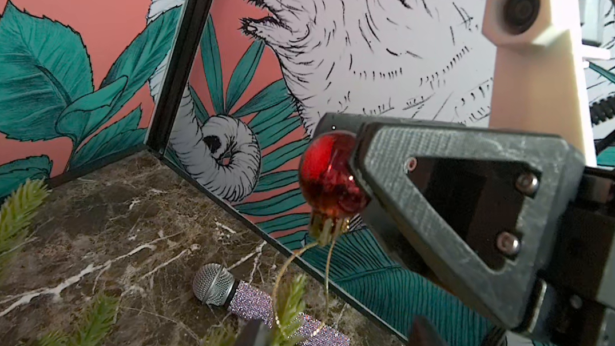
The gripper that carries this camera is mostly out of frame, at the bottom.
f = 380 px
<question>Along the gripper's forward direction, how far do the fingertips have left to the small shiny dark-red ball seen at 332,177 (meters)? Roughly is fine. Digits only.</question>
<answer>0.03</answer>
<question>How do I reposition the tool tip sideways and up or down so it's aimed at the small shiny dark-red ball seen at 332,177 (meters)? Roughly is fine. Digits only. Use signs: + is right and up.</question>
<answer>0.00, 0.02</answer>
